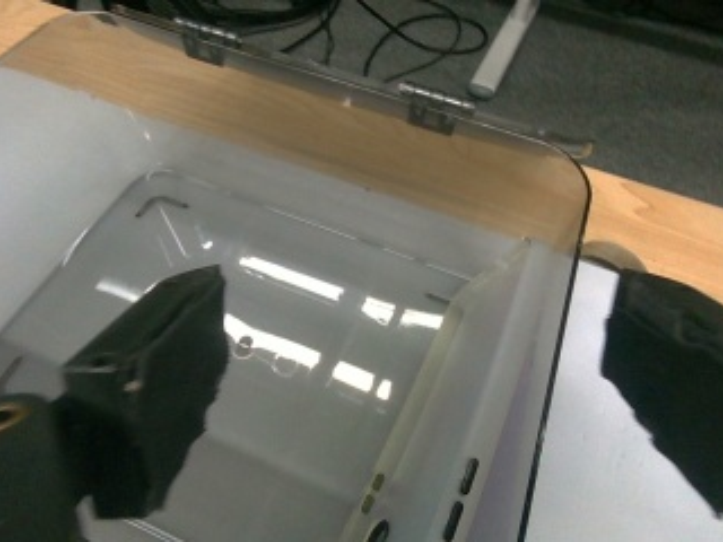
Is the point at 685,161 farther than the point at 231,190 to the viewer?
Yes

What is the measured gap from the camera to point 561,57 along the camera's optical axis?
55.83 inches

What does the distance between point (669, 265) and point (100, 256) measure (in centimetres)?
33.0

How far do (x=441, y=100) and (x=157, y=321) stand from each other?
0.148 meters

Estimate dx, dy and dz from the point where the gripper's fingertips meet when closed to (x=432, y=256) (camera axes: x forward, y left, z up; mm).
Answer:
(158, -29, 14)

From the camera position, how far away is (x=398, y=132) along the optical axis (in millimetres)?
204

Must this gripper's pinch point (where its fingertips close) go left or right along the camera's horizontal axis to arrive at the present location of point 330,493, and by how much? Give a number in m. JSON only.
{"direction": "left", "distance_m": 0.022}

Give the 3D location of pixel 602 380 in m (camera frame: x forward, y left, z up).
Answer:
(0.236, -0.117, -0.053)

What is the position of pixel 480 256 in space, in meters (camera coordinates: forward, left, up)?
(0.271, -0.066, 0.008)

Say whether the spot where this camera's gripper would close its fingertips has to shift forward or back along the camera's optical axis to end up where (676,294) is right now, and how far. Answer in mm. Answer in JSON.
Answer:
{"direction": "back", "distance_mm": 31}

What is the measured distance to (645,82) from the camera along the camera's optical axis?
54.19 inches

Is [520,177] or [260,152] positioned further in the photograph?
[260,152]

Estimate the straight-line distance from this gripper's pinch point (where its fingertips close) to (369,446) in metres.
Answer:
0.125

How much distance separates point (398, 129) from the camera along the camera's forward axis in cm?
20.4

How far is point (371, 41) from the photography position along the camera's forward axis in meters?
1.426

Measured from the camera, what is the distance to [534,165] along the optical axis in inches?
7.47

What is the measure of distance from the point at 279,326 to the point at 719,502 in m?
0.198

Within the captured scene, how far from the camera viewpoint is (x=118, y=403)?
0.213ft

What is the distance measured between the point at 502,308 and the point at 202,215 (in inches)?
6.80

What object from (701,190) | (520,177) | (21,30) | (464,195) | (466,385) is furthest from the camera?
(701,190)

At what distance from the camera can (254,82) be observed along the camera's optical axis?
0.719ft

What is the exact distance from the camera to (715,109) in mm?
1328

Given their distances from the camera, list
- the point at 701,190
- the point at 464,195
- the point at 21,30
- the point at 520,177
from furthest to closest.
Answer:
the point at 701,190 > the point at 21,30 > the point at 464,195 > the point at 520,177

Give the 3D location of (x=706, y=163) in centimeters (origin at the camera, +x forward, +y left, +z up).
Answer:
(122.4, -87.1, 27.1)

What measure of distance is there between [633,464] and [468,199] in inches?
6.21

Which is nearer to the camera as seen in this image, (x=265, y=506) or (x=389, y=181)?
(x=265, y=506)
